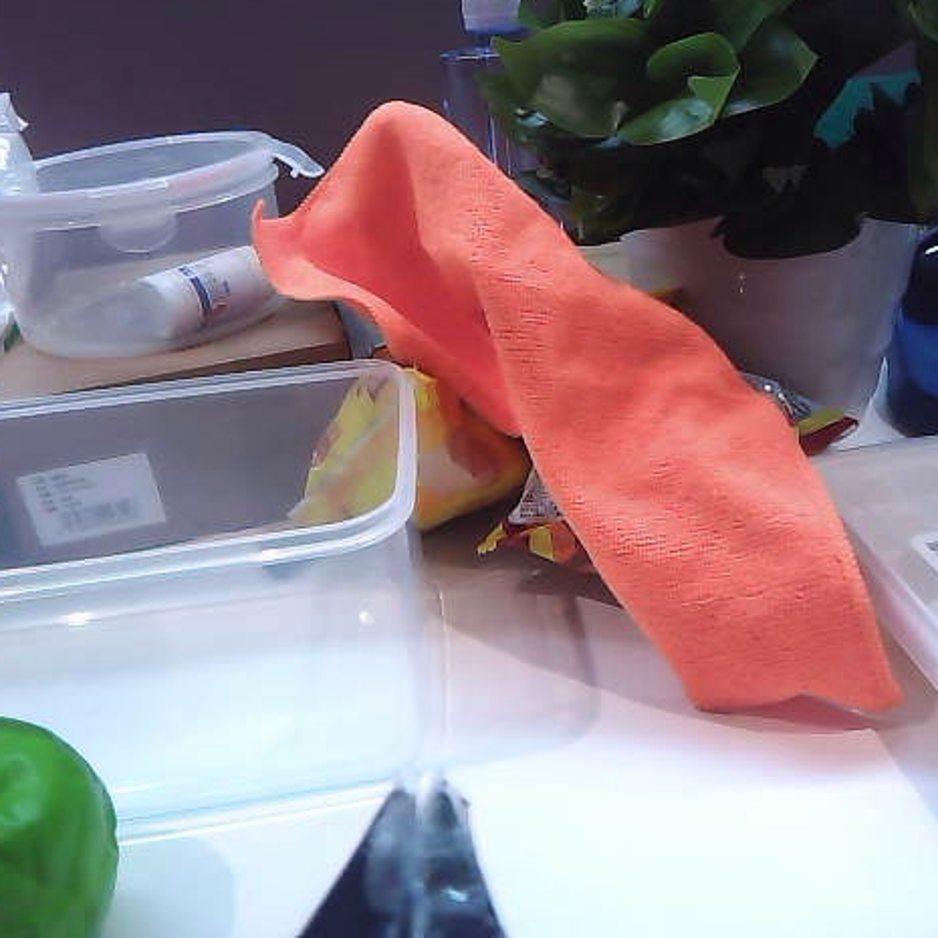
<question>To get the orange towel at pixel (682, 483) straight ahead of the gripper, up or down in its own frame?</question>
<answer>down</answer>
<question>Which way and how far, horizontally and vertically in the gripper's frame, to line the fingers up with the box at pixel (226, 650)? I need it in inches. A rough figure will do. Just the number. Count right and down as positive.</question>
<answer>(-3, 5)</answer>
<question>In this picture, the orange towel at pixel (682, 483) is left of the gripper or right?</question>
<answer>right</answer>
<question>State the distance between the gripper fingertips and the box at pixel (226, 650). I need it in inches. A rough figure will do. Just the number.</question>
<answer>8</answer>
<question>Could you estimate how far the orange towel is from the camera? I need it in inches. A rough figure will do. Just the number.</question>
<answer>13</answer>
